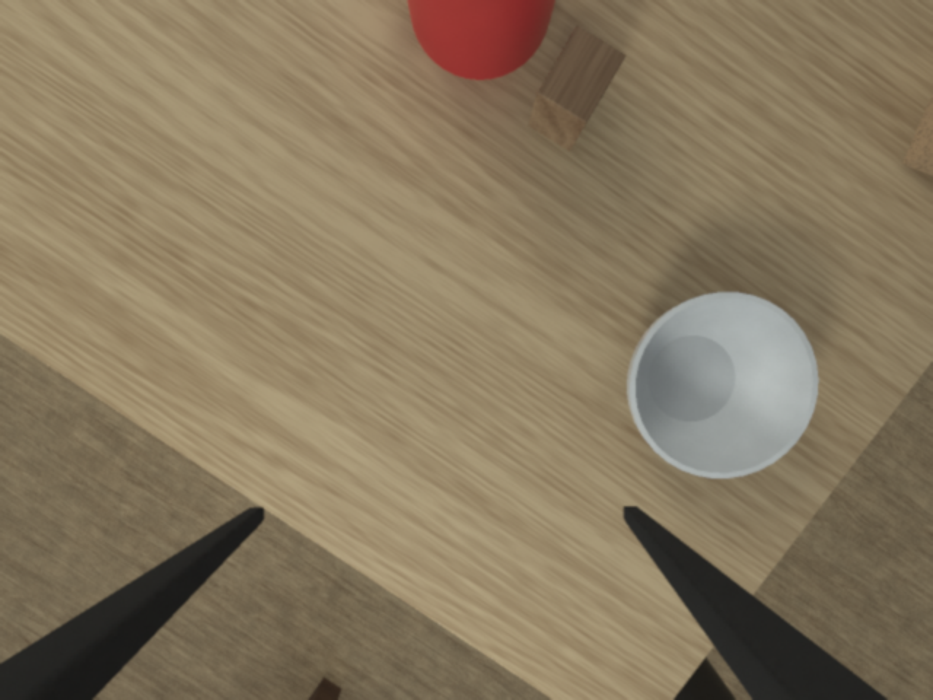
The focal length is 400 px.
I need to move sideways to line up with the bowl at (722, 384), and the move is 6.4 inches to the right.
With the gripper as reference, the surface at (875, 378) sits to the right.
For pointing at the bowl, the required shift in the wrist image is up.
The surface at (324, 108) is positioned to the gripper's left.
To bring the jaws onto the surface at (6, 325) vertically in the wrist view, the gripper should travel 1.9 inches up.
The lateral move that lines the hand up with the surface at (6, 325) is 11.2 inches to the left.
